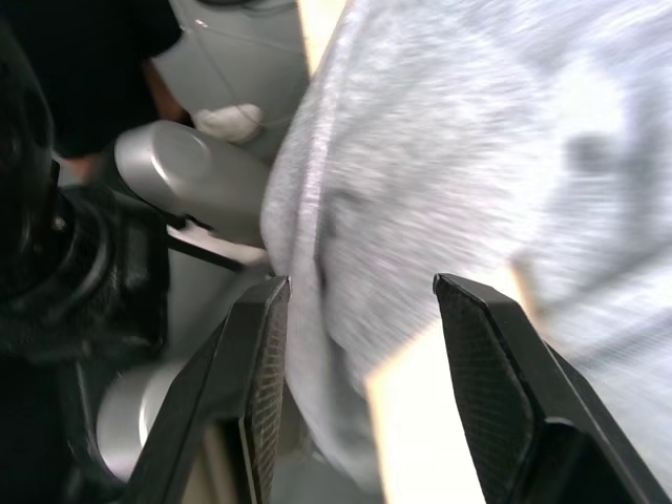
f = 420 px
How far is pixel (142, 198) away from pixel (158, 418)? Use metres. 0.371 m.
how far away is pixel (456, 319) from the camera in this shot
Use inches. 3.7 in.
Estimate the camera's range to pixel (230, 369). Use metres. 0.068 m.
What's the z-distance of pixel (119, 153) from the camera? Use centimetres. 37.9 cm.
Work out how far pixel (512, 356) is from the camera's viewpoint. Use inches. 2.6 in.
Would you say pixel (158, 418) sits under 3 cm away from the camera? No.
